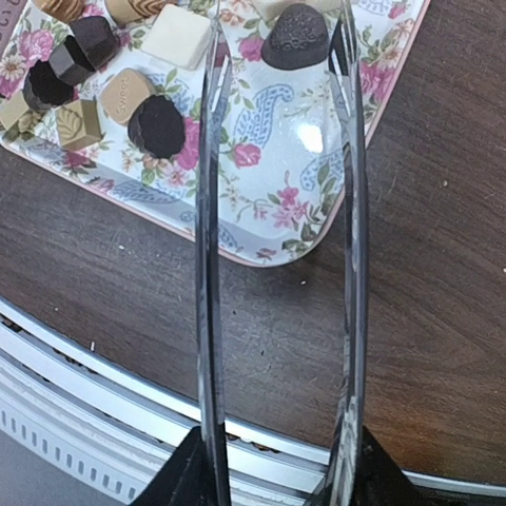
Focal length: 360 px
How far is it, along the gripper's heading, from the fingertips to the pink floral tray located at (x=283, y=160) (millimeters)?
106 mm.
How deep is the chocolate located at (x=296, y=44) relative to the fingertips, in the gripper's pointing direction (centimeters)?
10.4 cm.
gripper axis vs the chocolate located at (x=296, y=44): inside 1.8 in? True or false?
False.
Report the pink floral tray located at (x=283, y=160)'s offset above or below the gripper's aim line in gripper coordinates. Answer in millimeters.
59 mm up.
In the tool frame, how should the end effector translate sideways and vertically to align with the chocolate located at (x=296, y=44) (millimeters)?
9 mm right / 114 mm up.
